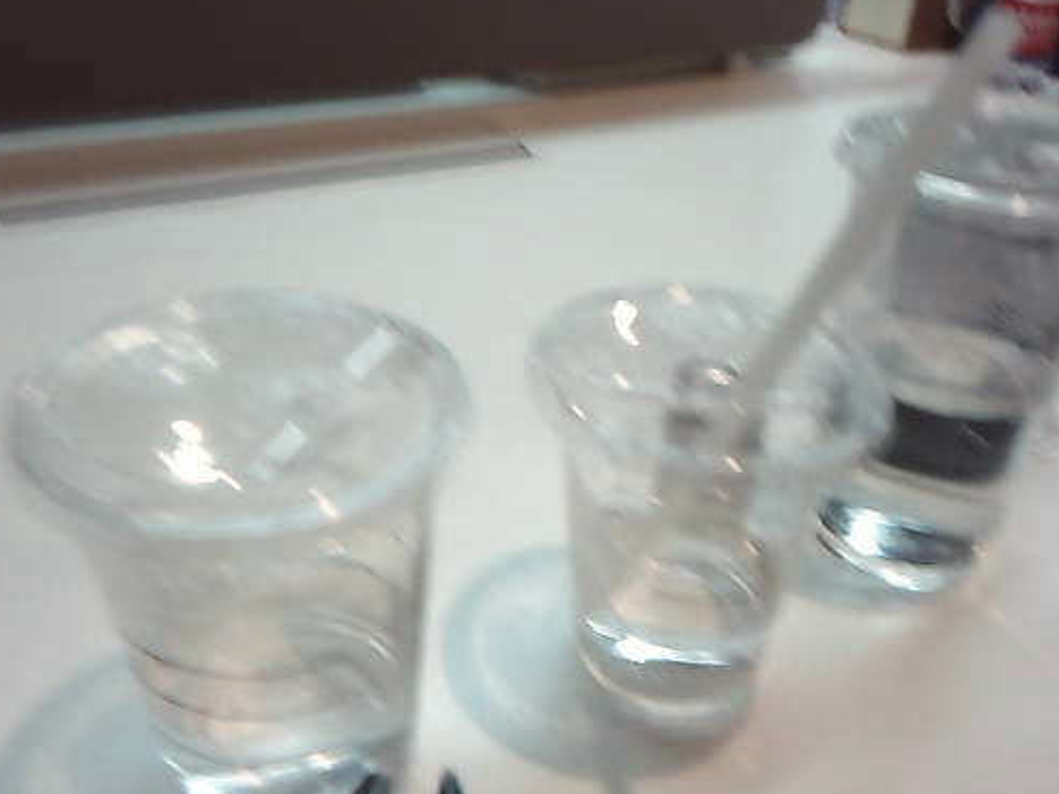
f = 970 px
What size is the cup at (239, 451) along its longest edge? About 131 millimeters.
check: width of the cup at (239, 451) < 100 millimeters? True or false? True.
